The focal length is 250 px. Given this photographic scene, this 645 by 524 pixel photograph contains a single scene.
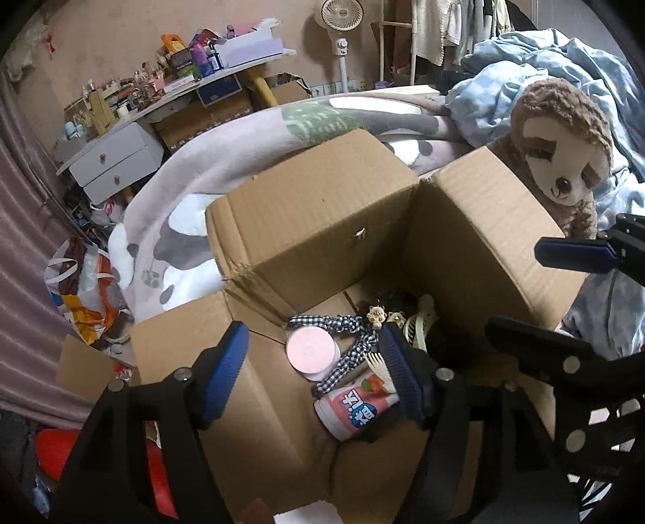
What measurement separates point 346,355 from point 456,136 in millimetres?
425

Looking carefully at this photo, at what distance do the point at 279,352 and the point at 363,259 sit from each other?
121mm

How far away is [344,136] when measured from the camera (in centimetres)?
20.5

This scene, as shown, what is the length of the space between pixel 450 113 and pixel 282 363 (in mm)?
498

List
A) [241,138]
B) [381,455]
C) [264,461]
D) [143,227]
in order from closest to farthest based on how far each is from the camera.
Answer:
[264,461] < [381,455] < [241,138] < [143,227]

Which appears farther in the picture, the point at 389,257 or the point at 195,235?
the point at 195,235

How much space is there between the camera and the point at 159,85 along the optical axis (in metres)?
0.731

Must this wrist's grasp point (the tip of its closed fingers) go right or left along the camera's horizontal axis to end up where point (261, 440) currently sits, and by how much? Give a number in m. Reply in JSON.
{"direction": "left", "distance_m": 0.031}

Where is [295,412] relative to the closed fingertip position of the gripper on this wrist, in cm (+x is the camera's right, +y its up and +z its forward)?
(-1.4, -7.6, 2.3)

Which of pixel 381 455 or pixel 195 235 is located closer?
pixel 381 455

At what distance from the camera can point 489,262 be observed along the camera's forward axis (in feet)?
0.490

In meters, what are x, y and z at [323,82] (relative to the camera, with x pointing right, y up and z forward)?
(0.046, 1.114, 1.287)

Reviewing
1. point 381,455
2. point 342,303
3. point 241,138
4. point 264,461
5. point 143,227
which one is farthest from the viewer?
point 143,227

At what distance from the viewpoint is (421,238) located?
22.6 centimetres

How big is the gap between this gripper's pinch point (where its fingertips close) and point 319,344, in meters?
0.133

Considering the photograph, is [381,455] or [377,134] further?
[377,134]

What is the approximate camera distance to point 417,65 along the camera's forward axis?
0.929 metres

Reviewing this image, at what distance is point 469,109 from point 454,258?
31.3cm

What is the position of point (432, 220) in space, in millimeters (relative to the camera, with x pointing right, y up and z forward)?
(101, 33, 196)

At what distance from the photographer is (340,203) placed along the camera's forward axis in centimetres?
17.4

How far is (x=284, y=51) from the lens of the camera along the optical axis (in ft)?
2.423

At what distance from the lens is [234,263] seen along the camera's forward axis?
166 millimetres

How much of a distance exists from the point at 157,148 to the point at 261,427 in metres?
1.213

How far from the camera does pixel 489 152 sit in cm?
16.9

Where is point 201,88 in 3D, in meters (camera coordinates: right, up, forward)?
(-0.471, 0.705, 0.766)

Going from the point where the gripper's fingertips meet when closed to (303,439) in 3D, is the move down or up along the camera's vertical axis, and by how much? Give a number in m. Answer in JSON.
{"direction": "down", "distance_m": 0.084}

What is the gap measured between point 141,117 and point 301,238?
1063mm
